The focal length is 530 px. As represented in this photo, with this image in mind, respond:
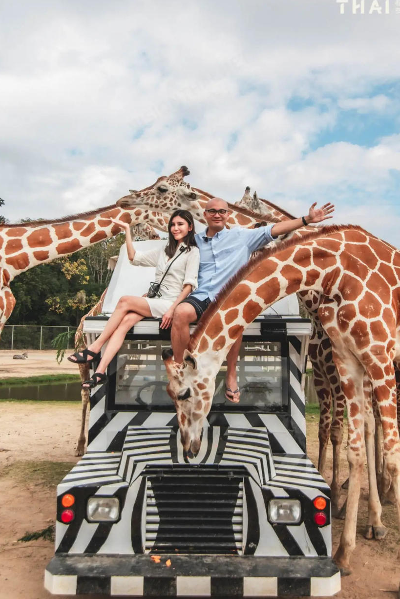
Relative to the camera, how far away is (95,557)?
3.92 m

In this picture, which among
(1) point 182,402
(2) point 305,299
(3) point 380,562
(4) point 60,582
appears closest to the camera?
(4) point 60,582

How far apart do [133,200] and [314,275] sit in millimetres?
3601

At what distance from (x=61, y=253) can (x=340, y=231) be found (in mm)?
3560

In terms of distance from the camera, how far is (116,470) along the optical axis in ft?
14.2

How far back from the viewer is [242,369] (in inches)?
197

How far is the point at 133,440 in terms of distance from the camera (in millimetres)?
4581

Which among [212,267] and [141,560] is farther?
[212,267]

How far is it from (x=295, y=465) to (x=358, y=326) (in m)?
1.39

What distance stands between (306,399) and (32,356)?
20.7 meters

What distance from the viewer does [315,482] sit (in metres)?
4.12

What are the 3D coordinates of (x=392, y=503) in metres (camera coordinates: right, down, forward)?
(2.70, 2.86, 7.44)

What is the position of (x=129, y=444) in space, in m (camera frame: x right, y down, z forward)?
(-0.60, 1.24, 4.53)

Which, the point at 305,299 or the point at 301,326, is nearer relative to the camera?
the point at 301,326

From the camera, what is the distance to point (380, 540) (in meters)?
5.90

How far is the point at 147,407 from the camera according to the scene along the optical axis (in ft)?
16.1

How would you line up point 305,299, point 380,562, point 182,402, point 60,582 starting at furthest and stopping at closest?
point 305,299 → point 380,562 → point 182,402 → point 60,582

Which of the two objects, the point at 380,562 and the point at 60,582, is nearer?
the point at 60,582

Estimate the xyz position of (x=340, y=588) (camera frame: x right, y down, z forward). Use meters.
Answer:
(1.09, 2.24, 4.11)

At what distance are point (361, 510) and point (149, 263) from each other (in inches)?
181

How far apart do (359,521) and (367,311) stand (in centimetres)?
332

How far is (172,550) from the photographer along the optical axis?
3.98 meters

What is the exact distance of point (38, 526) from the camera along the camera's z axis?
6.22 metres
